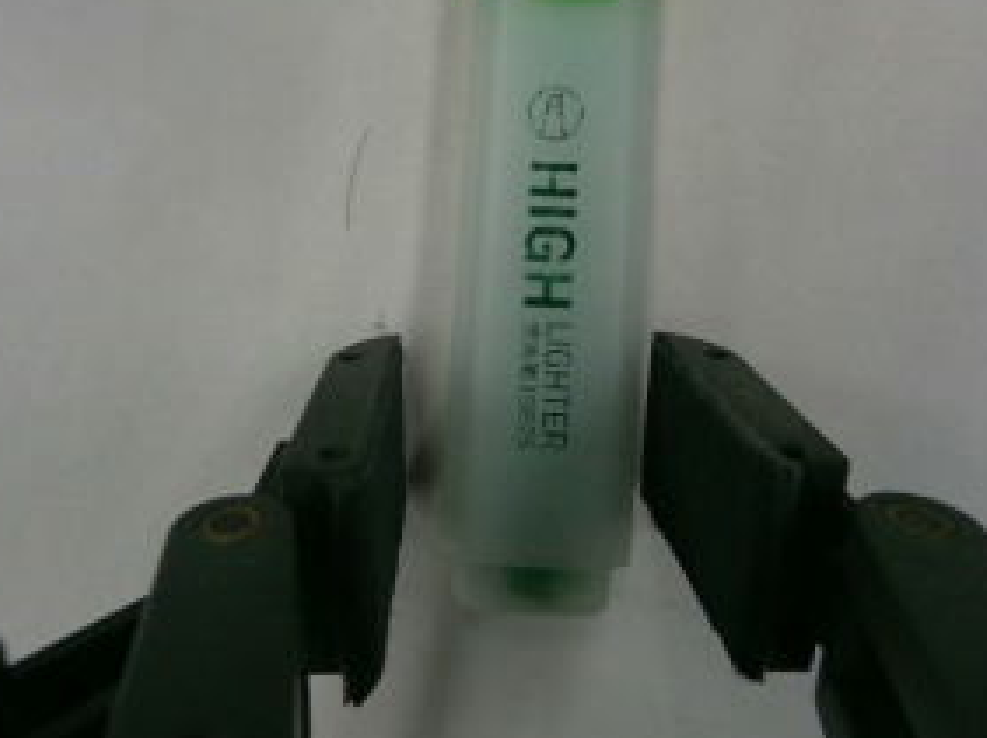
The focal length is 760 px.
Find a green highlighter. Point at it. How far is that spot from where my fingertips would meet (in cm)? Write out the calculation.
Where the fingertips would meet: at (534, 386), depth ≈ 11.2 cm
Green highlighter: at (551, 316), depth ≈ 9.5 cm
Ahead = object depth − fingertip depth = 9.5 − 11.2 = -1.7 cm
Right of the fingertips ≈ 0.0 cm
Down from the fingertips ≈ -1.0 cm
Straight-line distance = √(ahead² + right² + down²) = √((-1.7)² + 0.0² + (-1.0)²) = 2.0 cm
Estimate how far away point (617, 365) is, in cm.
9.6
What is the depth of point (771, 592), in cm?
6.9
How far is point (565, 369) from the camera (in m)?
0.095
